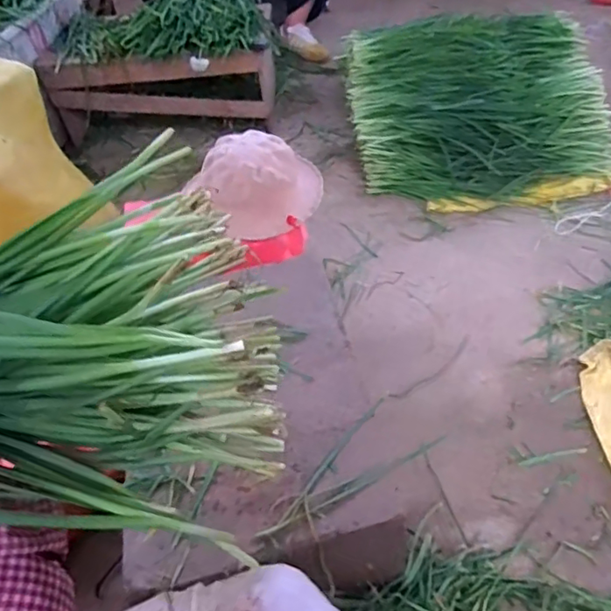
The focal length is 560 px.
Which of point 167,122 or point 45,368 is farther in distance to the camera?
point 167,122

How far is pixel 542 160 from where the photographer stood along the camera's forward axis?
4.191 feet

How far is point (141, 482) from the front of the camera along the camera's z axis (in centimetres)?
62.2

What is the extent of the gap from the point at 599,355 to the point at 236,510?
0.672 m

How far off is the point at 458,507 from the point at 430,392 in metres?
0.194

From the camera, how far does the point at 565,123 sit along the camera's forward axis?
1283 millimetres

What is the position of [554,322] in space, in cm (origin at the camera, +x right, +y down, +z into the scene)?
(44.9, 3.1, 100.8)

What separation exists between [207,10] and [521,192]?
0.910m

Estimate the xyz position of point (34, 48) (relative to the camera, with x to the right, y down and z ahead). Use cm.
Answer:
(-72.0, -68.4, 150.5)

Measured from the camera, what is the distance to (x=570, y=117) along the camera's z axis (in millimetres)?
1283

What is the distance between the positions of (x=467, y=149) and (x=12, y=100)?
3.201ft

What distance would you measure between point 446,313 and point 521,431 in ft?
0.880

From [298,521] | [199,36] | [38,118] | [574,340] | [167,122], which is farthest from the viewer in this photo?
[167,122]

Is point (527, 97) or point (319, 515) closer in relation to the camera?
point (319, 515)

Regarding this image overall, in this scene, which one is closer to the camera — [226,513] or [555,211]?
[226,513]

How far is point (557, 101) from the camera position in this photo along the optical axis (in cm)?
127.9

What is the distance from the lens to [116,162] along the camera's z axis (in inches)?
64.80

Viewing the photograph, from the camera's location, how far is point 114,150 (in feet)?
5.386

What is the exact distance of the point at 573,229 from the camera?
46.07 inches

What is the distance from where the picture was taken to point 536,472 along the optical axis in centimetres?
81.7

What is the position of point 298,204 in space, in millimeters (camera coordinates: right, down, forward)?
(-11, -177, 986)

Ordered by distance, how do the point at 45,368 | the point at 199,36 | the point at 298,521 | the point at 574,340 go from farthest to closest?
the point at 199,36 → the point at 574,340 → the point at 298,521 → the point at 45,368

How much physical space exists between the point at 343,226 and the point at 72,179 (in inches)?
23.27
